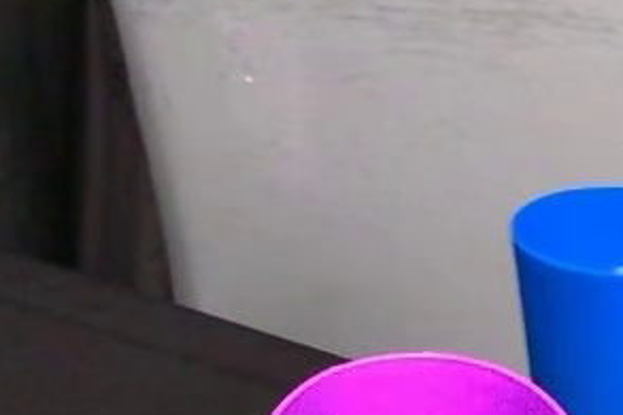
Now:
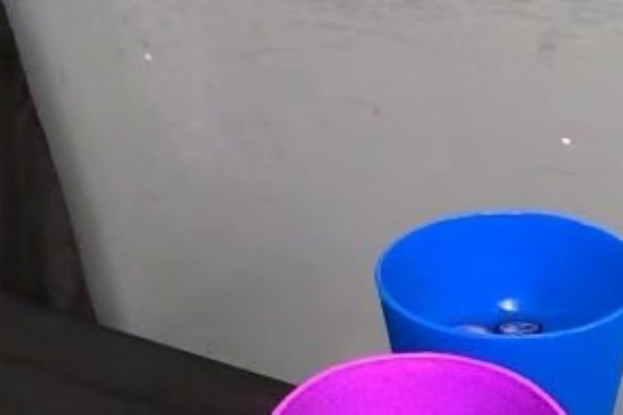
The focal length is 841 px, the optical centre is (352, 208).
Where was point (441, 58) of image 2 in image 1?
[531, 84]
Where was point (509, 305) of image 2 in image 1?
[621, 268]
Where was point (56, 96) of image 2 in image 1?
[159, 116]
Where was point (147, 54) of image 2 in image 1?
[249, 77]
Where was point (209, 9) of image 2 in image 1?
[310, 36]
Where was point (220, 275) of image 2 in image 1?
[304, 290]
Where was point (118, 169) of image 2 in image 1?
[212, 186]
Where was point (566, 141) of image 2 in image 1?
out of view
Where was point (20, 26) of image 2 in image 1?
[130, 50]
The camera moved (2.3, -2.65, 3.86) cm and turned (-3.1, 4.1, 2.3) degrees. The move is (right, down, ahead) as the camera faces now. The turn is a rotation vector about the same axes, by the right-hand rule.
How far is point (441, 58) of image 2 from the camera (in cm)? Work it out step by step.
Same point in image 1: (531, 84)
Lens distortion: small
Without the rotation = (531, 84) rotated by (3.1, -4.1, -2.3) degrees = (464, 33)
Shift in y = 33 − 58 = -25 px
Pixels from centre = 33 − 208 = -175 px
Depth = (focal length × move down − pixels from centre × move ahead) ÷ shift = (841 × (-2.65) − (-175) × 3.86) ÷ (-25) = (-2228.65 − (-675.5)) ÷ (-25) = -1553.15 ÷ (-25) = 62.1 cm
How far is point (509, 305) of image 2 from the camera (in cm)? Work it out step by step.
Same point in image 1: (621, 268)
Lens distortion: small
Without the rotation = (621, 268) rotated by (3.1, -4.1, -2.3) degrees = (557, 212)
Shift in y = 212 − 305 = -93 px
Pixels from centre = 212 − 208 = 4 px
Depth = (focal length × move down − pixels from centre × move ahead) ÷ shift = (841 × (-2.65) − 4 × 3.86) ÷ (-93) = (-2228.65 − 15.44) ÷ (-93) = -2244.09 ÷ (-93) = 24.1 cm
